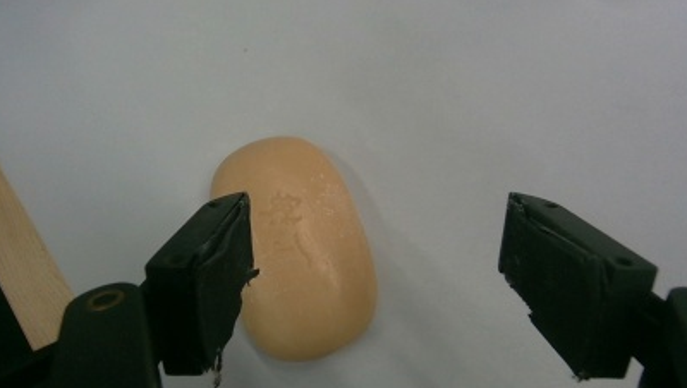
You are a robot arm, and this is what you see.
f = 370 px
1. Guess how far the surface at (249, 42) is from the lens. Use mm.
The depth is 204 mm.
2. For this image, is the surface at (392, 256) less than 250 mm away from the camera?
yes
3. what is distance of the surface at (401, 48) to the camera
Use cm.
Roughly 20.3 cm.
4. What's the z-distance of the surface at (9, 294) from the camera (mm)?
Somewhere near 157 mm.
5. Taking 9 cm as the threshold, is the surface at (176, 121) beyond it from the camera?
yes
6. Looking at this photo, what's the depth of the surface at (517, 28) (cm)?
I'd estimate 20.8 cm.
